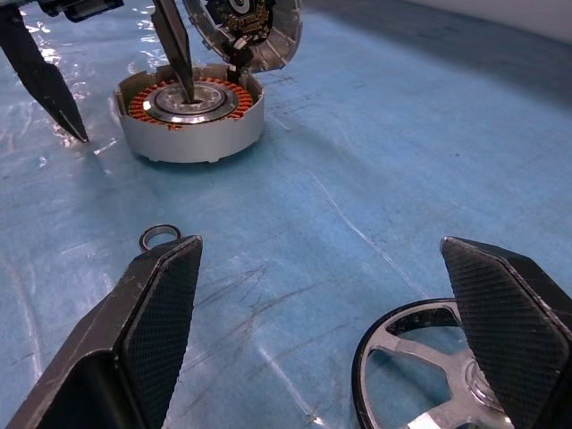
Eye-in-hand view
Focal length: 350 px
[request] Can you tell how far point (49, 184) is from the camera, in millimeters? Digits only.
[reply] 205
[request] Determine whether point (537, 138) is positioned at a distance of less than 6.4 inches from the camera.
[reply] no
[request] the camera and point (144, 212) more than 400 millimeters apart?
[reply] no
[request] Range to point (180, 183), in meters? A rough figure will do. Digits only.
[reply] 0.21
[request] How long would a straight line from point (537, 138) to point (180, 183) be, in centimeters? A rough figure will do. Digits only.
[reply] 26
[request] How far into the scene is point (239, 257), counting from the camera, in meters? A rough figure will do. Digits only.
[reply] 0.17
